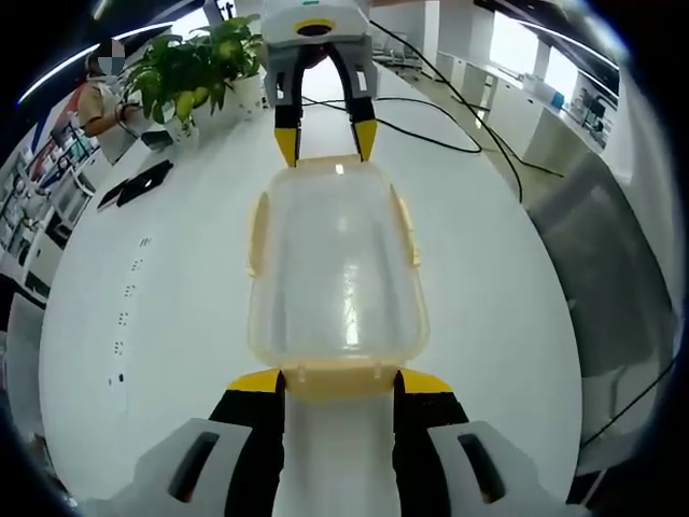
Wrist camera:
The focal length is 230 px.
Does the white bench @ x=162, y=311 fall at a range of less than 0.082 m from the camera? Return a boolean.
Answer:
false
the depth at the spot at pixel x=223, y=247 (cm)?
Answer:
24.4 cm
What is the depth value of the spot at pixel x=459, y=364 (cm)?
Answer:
17.3 cm
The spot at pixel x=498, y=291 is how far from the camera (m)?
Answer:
0.205 m
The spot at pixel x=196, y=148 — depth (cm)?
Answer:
39.1 cm
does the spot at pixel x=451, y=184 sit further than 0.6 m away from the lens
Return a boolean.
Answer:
false
